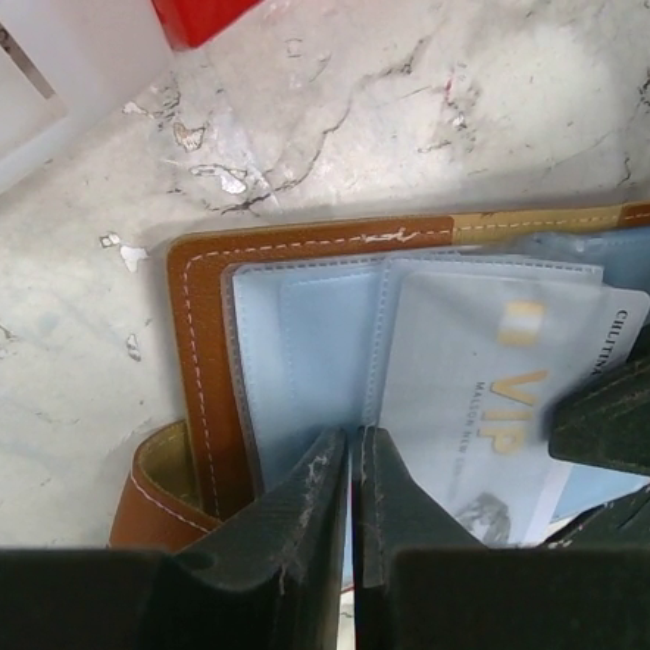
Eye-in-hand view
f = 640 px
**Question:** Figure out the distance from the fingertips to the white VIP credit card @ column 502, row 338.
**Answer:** 4.1 centimetres

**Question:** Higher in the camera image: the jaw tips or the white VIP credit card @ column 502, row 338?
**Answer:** the white VIP credit card @ column 502, row 338

